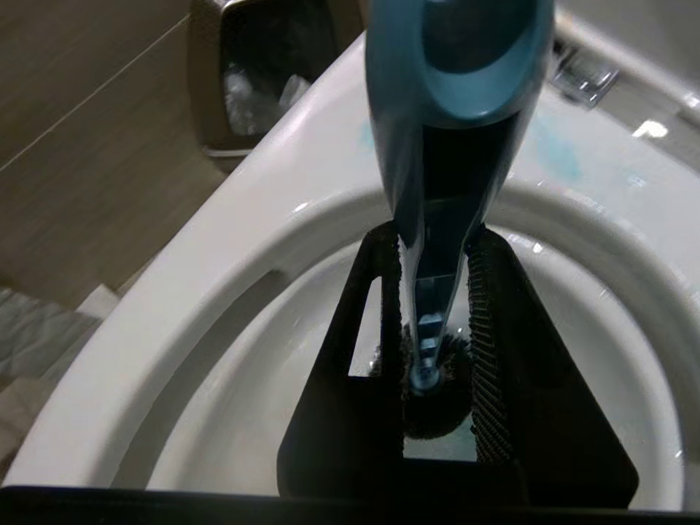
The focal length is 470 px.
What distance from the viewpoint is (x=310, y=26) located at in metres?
0.533

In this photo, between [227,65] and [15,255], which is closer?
[227,65]

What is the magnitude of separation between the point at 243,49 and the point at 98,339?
1.234 ft

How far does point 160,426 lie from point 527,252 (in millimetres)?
259

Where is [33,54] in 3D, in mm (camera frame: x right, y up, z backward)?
(-297, 197, -466)

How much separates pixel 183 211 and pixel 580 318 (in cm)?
62.0

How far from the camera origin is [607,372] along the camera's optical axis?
0.988ft

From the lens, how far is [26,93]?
48.7cm

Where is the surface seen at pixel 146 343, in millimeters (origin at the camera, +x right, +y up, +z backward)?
(-111, -44, -266)

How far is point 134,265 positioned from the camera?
0.767 meters

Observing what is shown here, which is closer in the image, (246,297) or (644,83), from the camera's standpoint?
(644,83)

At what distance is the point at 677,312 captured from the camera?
22.6 cm

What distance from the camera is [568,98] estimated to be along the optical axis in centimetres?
25.5

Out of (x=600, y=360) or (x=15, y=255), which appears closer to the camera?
(x=600, y=360)

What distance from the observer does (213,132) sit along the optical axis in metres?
0.452

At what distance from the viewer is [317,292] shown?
347 mm

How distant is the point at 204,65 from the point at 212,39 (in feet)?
0.109

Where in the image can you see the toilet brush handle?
(451, 74)
